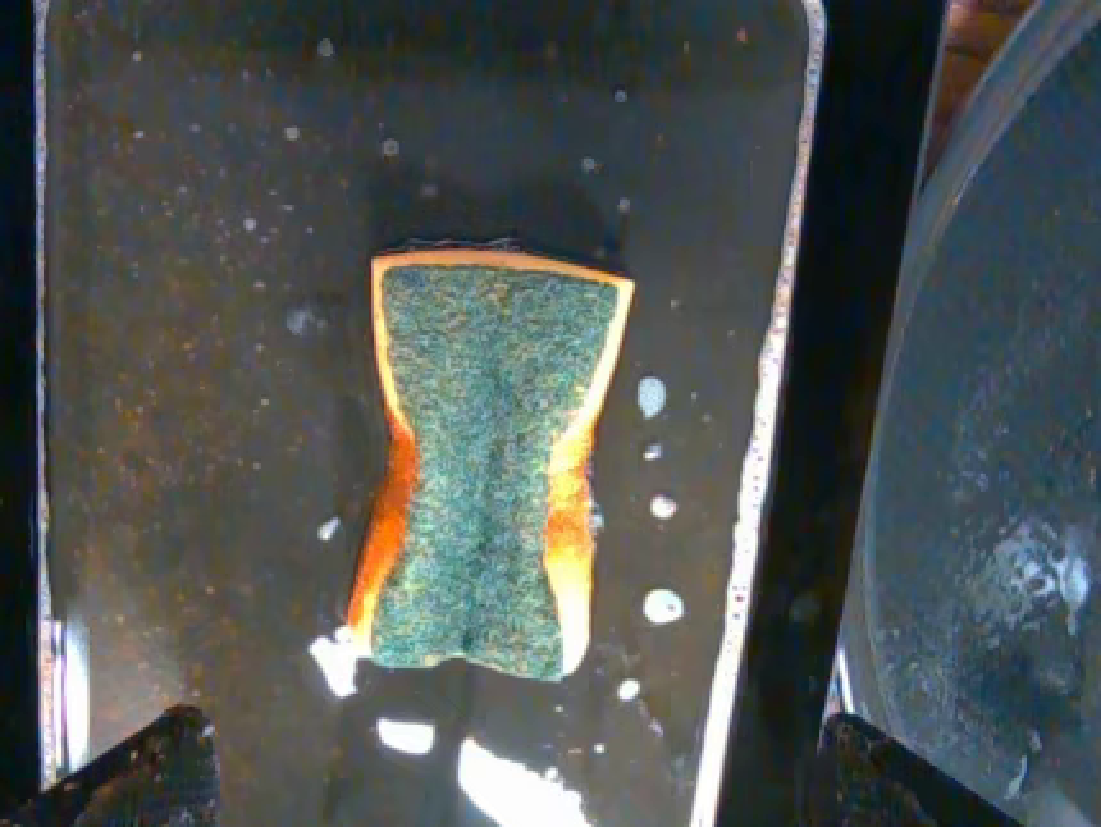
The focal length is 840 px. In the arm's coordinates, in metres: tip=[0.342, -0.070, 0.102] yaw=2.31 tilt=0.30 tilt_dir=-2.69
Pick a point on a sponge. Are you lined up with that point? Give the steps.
Sponge: at (498, 321)
Going straight down, the gripper lands at: (474, 560)
Error right in the image: about 0.005 m
Error up in the image: about 0.050 m
Image right, in the arm's axes = (cos(yaw), sin(yaw)) = (cos(2.31), sin(2.31)) = (-0.674, 0.739)
Image up, in the arm's axes = (-sin(yaw), cos(yaw)) = (-0.739, -0.674)
Move = error right * image right + error up * image up = 0.005 * (-0.674, 0.739) + 0.050 * (-0.739, -0.674) = (-0.040, -0.030) m
Goal = tip + move = (0.342, -0.070) + (-0.040, -0.030) = (0.302, -0.100) m
Distance to move = sqrt((-0.040)^2 + (-0.030)^2) = 0.050 m
Lined up (within 0.02 m)? 0.050 >= 0.02, so no
